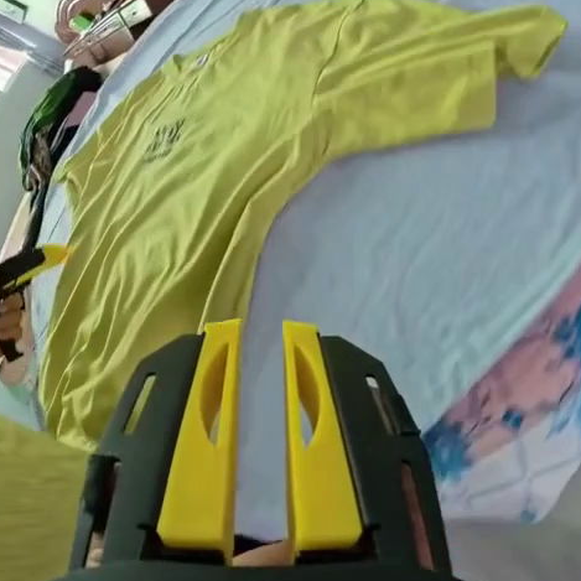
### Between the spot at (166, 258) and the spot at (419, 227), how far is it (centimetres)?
roughly 30.0 centimetres

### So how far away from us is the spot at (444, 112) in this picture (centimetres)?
roughly 28.1 centimetres

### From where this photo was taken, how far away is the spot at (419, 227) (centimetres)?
roughly 26.4 centimetres

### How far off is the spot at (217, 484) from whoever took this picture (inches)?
roughly 2.4 inches

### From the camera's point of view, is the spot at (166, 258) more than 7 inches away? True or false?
true

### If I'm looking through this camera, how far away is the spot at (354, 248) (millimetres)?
roughly 291 millimetres

